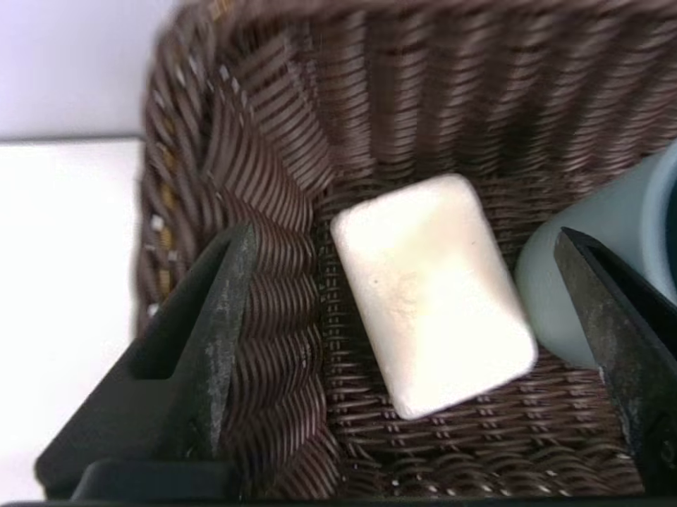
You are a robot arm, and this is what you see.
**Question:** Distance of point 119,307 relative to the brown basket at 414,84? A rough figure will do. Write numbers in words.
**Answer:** One hundred seventy-seven millimetres

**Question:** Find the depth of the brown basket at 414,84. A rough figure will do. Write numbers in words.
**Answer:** One hundred sixty-four millimetres

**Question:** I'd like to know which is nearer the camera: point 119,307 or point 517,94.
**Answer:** Point 517,94

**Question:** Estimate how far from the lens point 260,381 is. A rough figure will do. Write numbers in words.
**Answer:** One hundred fifty-five millimetres

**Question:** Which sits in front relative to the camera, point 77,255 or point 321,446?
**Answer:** Point 321,446

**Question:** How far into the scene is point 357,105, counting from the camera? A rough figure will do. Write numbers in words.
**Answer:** One hundred seventy-seven millimetres

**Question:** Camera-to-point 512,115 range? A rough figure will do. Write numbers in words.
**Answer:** One hundred eighty-one millimetres

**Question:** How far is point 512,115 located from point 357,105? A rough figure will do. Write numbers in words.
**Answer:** Sixty-three millimetres

